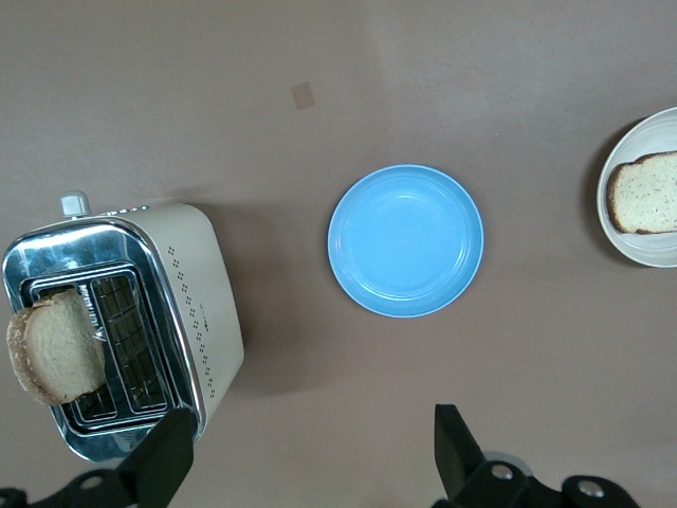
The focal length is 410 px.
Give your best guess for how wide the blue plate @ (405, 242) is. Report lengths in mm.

199mm.

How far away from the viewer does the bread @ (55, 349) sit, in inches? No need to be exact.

15in.

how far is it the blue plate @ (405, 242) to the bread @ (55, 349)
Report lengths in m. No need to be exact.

0.40m.

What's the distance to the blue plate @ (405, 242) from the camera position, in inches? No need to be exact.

21in.

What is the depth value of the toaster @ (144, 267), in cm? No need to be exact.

37cm.

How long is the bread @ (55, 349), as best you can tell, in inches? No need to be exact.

4in.

